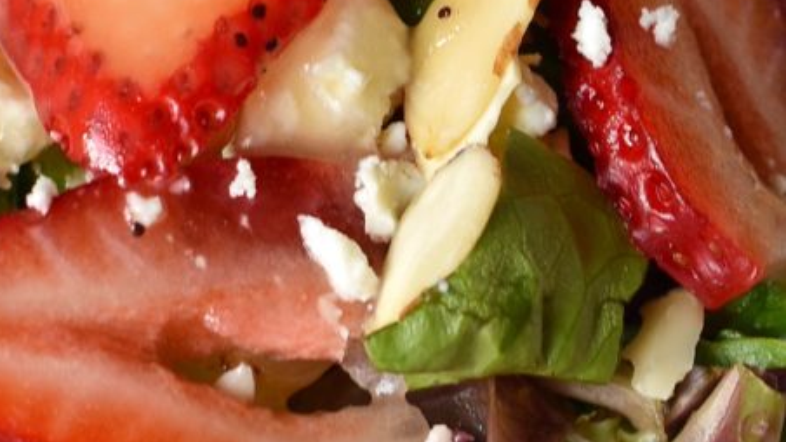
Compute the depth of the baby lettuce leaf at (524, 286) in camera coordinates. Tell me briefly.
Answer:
I'd estimate 17 centimetres.
